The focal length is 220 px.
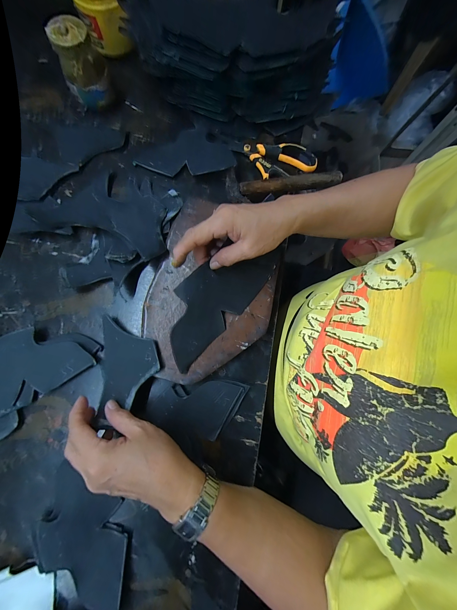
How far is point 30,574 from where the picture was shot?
248 mm

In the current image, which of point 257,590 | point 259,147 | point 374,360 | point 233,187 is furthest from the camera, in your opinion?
point 259,147

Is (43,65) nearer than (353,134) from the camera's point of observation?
Yes

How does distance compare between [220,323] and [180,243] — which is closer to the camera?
[180,243]

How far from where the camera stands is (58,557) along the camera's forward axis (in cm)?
25.3

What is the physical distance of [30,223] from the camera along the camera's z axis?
0.33 meters

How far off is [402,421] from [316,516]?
33.0cm

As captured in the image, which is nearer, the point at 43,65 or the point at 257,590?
the point at 257,590

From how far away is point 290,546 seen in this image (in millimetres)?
224

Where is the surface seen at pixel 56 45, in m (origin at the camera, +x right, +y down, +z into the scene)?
(-0.246, -0.370, 0.318)

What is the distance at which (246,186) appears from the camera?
0.35 metres

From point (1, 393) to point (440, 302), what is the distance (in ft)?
1.56

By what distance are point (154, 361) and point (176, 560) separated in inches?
9.29

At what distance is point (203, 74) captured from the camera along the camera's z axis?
0.34m

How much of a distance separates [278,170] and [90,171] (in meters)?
0.32

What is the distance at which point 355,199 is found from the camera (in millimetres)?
276

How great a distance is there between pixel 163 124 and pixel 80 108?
153 mm

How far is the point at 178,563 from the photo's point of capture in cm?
26.6

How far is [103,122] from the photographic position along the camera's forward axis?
1.320ft

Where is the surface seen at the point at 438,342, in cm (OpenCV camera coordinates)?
(14.7, 2.6, 15.6)

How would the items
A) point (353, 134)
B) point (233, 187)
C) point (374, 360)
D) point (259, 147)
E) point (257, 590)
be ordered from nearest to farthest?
point (374, 360) → point (257, 590) → point (233, 187) → point (259, 147) → point (353, 134)

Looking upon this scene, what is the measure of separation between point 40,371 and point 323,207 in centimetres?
41.5

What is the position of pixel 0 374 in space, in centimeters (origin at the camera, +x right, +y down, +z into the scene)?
(-29.3, 9.0, 28.6)
